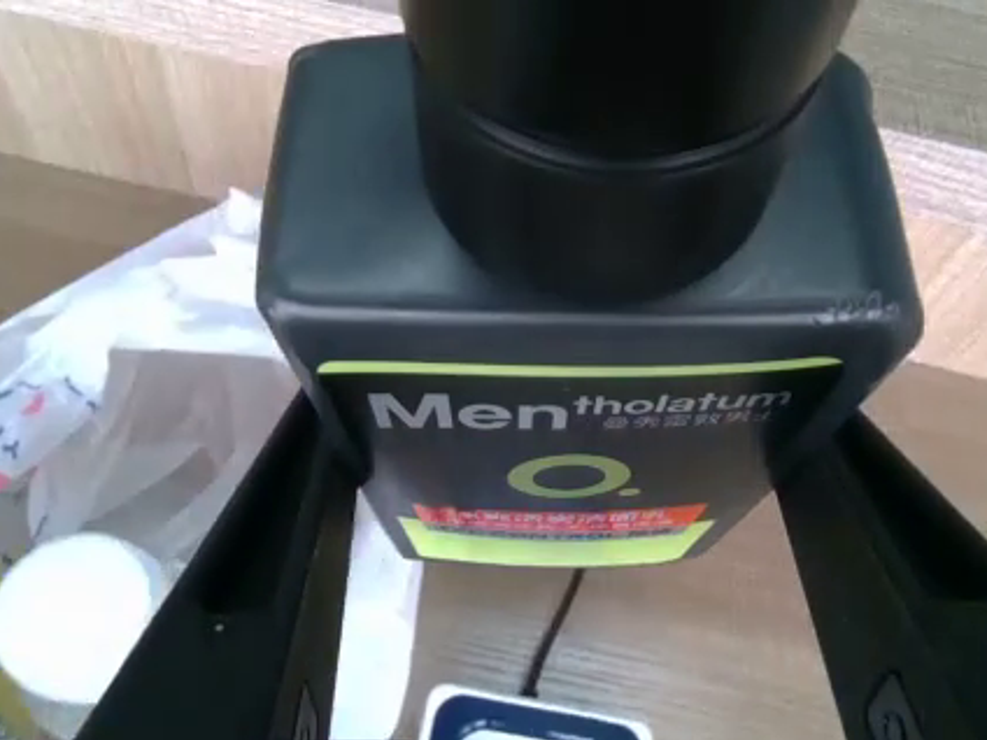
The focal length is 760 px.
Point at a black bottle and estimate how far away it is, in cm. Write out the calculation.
Position in the image: (592, 306)
Edge pixels: (259, 282), (913, 282)
Apparent size = 913 - 259 = 654 px
Real size ~ 6.3 cm
Depth = focal length * real size / apparent size = 760 * 6.3 / 654 = 7.3 cm
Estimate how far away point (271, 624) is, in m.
0.08
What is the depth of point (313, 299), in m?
0.07
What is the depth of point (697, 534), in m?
0.13
